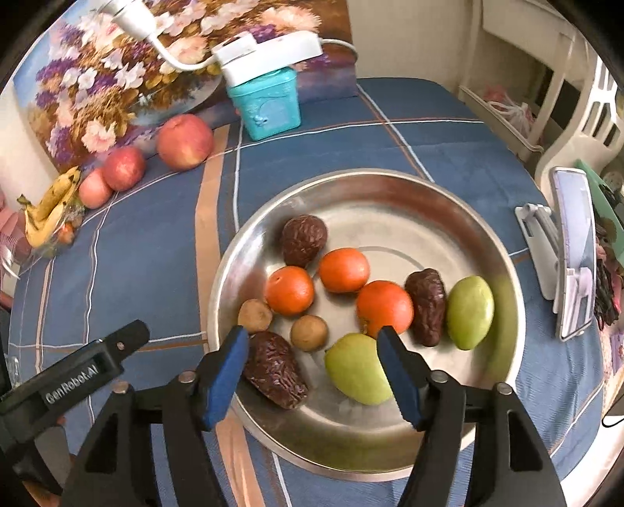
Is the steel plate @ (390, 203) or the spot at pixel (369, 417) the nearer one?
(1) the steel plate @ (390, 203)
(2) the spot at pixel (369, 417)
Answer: 2
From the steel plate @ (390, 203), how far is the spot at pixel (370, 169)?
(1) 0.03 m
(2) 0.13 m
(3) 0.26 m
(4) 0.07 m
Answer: 1
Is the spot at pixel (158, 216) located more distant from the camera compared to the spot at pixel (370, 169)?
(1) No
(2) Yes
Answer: 2
